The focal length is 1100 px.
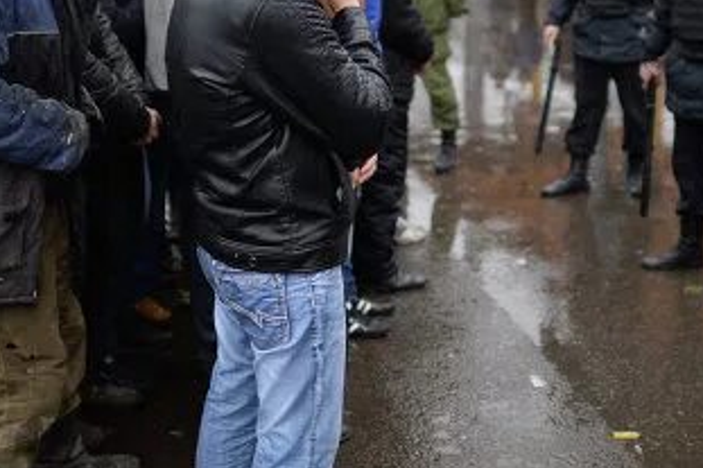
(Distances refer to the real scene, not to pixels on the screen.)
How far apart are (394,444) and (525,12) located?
13.4 m

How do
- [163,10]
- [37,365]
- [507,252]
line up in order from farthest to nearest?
[507,252], [163,10], [37,365]

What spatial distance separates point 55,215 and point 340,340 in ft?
3.26

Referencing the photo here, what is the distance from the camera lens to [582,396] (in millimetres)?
4195

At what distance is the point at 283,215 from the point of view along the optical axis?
2505mm

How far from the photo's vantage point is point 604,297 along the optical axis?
5.18m

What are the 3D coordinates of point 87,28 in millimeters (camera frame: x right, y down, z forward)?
(-810, -633, 3361)

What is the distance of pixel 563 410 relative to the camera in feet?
13.4

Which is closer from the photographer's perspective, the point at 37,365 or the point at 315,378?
the point at 315,378

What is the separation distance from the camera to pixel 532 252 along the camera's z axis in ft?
19.1

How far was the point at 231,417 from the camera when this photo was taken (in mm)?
2824

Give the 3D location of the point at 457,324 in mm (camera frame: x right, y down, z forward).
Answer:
(476, 399, 4917)

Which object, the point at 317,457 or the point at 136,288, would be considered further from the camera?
the point at 136,288

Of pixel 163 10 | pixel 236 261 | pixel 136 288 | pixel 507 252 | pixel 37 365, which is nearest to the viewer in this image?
pixel 236 261

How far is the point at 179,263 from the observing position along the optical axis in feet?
19.3

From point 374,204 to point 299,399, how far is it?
8.66 ft

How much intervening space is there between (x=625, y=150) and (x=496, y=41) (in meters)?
6.63

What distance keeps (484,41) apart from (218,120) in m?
11.5

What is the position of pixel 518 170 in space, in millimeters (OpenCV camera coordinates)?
(1153, -438, 7506)

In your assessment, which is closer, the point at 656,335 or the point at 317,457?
the point at 317,457

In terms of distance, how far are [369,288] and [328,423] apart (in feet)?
8.78

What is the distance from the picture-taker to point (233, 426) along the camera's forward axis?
9.30 ft

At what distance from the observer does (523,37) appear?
45.4 ft
